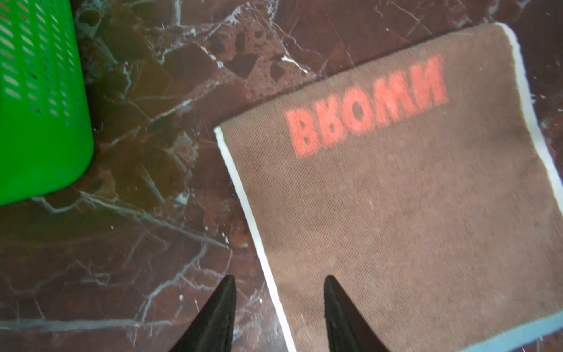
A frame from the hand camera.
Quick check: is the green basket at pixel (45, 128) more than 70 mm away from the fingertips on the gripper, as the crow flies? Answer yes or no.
yes

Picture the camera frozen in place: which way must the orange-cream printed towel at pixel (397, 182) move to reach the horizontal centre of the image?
left

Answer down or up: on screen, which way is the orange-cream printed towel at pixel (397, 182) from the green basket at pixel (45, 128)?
down

